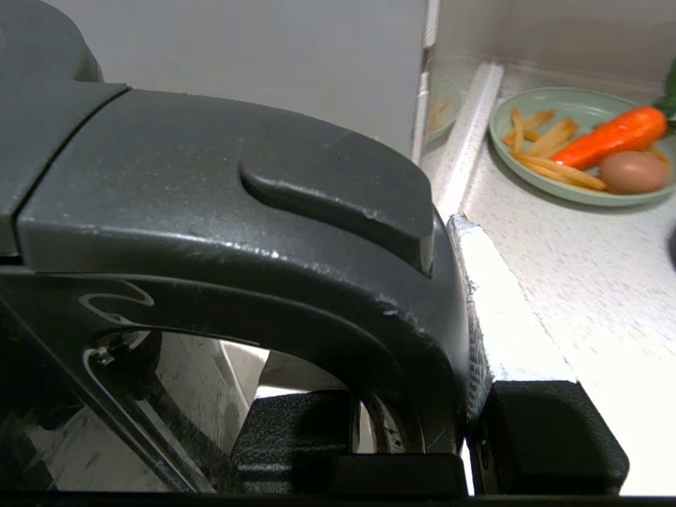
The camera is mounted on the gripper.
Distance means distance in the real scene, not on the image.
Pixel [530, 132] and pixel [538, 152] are 4 centimetres apart.
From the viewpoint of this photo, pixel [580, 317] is 34 centimetres away.
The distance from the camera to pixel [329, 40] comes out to 18 centimetres.
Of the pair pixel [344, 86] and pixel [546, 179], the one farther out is pixel [546, 179].
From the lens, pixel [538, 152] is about 46 centimetres away.
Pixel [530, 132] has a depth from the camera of 49 centimetres.
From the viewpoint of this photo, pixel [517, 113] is 51 centimetres away.
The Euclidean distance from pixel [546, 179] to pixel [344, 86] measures 30 centimetres.
